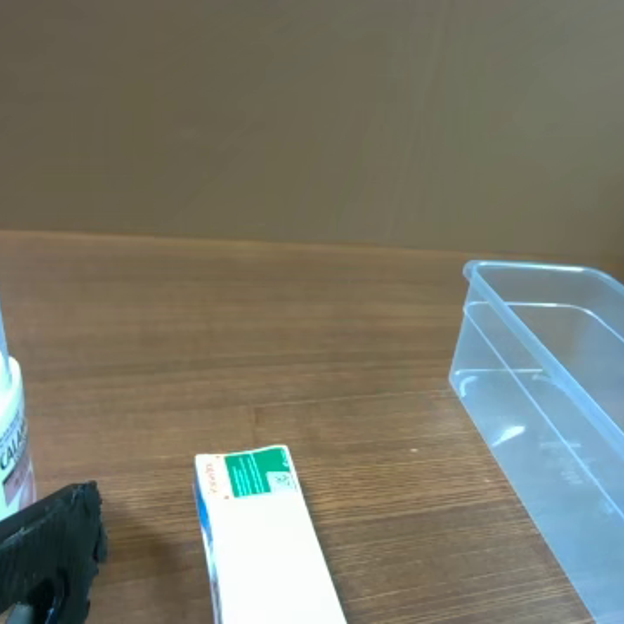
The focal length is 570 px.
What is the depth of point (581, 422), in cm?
29.6
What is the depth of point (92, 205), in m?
0.545
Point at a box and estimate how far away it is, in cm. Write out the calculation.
Pixel: (266, 564)
Endpoints: (205, 549), (313, 532)
Apparent size = √((313 - 205)² + (549 - 532)²) = 109 px
Physical size ≈ 4.9 cm
Distance from the camera = focal length · physical size / apparent size = 570 · 4.9 / 109 = 25.6 cm
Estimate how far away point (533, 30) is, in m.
0.578
